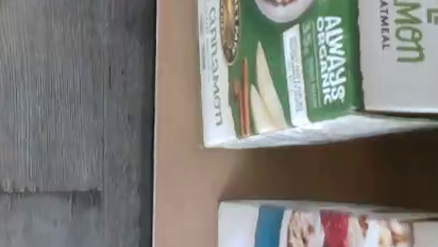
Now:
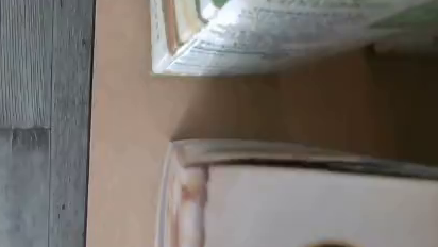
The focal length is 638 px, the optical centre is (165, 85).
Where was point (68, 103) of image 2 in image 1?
[117, 169]
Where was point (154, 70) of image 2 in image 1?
[206, 144]
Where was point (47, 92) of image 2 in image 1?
[99, 160]
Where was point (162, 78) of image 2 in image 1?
[210, 149]
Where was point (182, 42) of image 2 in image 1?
[258, 133]
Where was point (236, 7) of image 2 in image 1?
[326, 123]
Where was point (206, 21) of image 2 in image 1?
[294, 126]
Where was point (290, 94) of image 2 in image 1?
[309, 162]
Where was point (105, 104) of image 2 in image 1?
[165, 172]
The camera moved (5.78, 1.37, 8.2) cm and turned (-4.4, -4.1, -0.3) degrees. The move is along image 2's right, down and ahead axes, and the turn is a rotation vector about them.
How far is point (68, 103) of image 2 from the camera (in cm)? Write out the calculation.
Same point in image 1: (117, 169)
Lens distortion: small
Without the rotation = (117, 169) rotated by (4.4, 4.1, 0.3) degrees = (163, 119)
Disparity in x = 163 - 68 = 95 px
Pixels from centre = 163 - 165 = -2 px
Depth = (focal length * move right - pixels from centre * move ahead) / disparity = (638 * 5.78 - (-2) * 8.2) / 95 = (3687.64 - (-16.4)) / 95 = 3704.04 / 95 = 39.0 cm
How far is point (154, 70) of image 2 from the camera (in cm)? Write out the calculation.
Same point in image 1: (206, 144)
Lens distortion: small
Without the rotation = (206, 144) rotated by (4.4, 4.1, 0.3) degrees = (252, 95)
Disparity in x = 252 - 154 = 98 px
Pixels from centre = 252 - 165 = 87 px
Depth = (focal length * move right - pixels from centre * move ahead) / disparity = (638 * 5.78 - 87 * 8.2) / 98 = (3687.64 - 713.4) / 98 = 2974.24 / 98 = 30.3 cm
